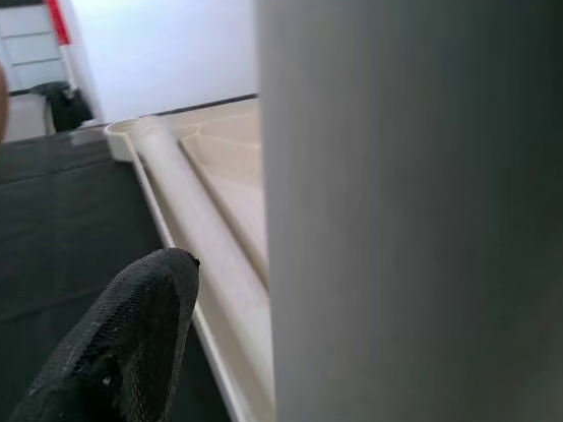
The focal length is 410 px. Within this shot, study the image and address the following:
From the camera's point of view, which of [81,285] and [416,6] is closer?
[416,6]

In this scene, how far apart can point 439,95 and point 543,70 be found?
20 millimetres

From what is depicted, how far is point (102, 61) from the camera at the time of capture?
2.789ft

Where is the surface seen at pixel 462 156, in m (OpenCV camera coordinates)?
(0.028, -0.009, 0.066)

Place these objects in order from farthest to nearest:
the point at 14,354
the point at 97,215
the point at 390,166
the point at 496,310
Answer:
the point at 97,215, the point at 14,354, the point at 390,166, the point at 496,310

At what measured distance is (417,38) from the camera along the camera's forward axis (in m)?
0.09

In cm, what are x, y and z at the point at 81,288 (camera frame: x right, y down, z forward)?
(-14.6, 5.7, 29.8)

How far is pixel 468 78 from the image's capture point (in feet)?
0.28

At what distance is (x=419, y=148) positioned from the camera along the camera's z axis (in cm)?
9.7

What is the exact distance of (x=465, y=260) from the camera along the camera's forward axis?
69 mm

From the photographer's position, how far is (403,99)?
0.10 metres

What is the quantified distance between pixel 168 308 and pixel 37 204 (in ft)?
1.28

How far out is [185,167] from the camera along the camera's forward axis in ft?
1.17

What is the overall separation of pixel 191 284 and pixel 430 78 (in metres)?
0.07

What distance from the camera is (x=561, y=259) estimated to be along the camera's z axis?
86 millimetres

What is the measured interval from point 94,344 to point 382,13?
92 mm

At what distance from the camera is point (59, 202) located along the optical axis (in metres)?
0.40

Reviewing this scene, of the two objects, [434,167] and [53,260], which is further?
[53,260]

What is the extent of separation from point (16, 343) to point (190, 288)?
9.14 inches

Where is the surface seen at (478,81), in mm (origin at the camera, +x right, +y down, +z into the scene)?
(40, -26, 85)

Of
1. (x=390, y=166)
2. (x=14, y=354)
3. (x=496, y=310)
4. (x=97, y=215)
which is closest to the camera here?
(x=496, y=310)
